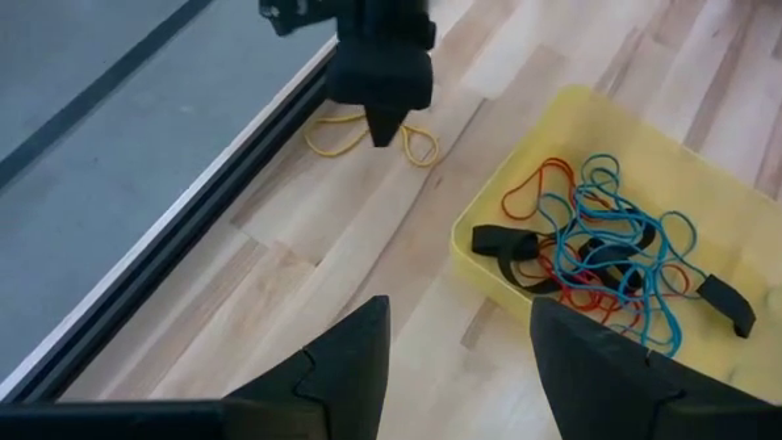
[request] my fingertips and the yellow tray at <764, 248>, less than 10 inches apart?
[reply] no
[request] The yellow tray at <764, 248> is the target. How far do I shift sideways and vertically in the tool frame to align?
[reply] 11.7 inches right, then 3.2 inches down
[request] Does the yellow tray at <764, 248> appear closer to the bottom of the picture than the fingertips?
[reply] no
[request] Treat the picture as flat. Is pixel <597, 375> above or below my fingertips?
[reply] below
